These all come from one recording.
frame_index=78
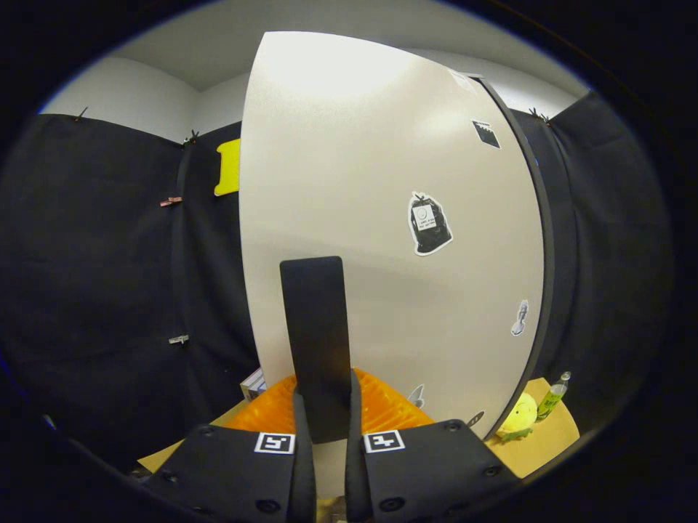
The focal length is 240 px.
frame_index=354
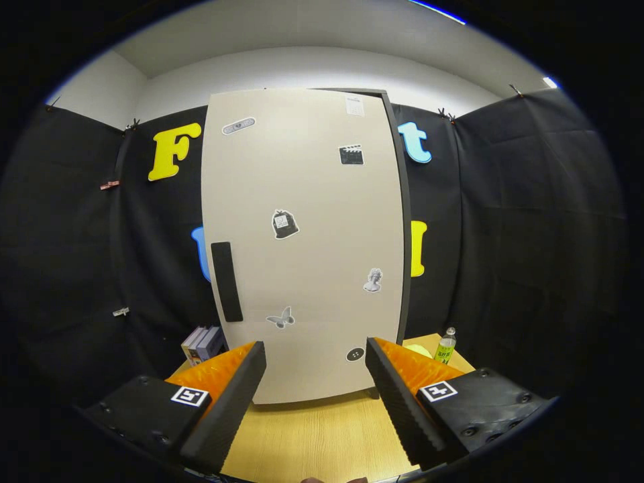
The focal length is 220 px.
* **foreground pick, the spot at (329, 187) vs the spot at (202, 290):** the spot at (329, 187)
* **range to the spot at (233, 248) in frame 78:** 914 mm
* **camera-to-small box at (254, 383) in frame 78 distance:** 483 mm
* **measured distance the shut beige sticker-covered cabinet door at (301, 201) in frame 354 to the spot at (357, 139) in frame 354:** 172 mm
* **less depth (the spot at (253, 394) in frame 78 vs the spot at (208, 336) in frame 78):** the spot at (253, 394) in frame 78
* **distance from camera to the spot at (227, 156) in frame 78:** 894 mm
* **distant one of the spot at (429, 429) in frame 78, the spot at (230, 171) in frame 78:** the spot at (230, 171) in frame 78
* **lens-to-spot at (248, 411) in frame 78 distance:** 84 mm
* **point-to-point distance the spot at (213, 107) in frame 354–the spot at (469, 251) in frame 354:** 1161 mm
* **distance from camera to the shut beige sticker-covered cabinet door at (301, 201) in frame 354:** 346 mm
